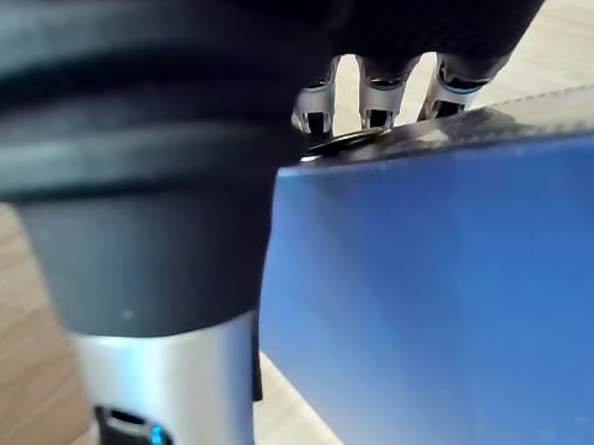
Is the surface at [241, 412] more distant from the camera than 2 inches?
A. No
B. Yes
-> B
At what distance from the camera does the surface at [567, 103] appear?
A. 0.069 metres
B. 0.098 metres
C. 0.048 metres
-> B
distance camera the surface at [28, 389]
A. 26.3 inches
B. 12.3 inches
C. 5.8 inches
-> B
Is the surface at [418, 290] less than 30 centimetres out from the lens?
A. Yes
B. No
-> A
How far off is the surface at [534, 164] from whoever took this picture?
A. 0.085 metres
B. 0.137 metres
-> A
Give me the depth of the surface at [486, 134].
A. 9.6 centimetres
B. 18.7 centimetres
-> A
